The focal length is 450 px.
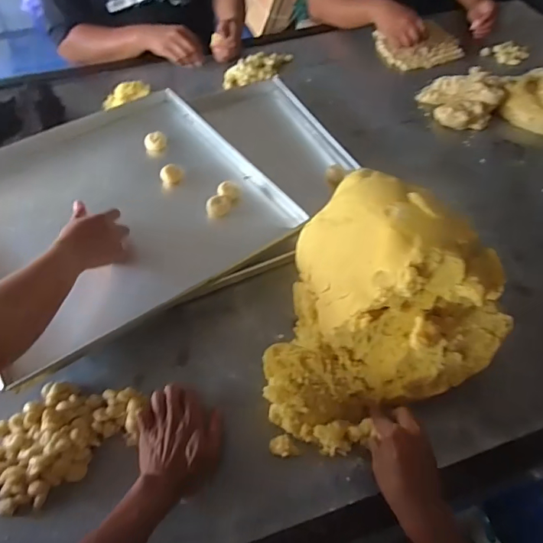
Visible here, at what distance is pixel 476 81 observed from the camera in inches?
39.42

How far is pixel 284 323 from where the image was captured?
69.8cm

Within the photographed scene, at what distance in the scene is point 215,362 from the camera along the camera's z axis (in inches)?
26.24

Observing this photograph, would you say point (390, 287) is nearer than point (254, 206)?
Yes

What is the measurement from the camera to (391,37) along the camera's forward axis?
113.9 centimetres

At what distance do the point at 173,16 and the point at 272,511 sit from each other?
49.00 inches

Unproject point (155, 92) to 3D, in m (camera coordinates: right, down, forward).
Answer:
(-0.257, -0.396, 1.007)

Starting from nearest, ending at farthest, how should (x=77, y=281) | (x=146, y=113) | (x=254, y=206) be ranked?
(x=77, y=281) < (x=254, y=206) < (x=146, y=113)

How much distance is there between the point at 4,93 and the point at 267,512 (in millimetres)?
1082

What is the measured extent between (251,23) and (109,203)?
2.120 metres

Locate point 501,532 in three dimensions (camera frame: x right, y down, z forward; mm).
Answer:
(573, 652, 1135)

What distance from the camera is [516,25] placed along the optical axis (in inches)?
56.39

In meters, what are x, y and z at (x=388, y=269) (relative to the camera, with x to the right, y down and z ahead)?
(0.135, -0.002, 0.528)

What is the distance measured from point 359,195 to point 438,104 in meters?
0.563

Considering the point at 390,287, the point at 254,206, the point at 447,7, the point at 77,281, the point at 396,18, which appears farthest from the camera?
the point at 447,7

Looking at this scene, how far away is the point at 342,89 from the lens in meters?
1.058

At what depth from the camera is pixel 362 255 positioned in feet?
1.852

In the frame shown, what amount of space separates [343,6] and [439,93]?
39.0 centimetres

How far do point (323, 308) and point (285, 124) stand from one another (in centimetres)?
56.7

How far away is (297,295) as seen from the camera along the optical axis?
657mm

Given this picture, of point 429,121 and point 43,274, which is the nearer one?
point 43,274

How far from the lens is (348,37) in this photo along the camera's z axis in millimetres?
1229

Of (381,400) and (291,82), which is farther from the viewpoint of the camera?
(291,82)
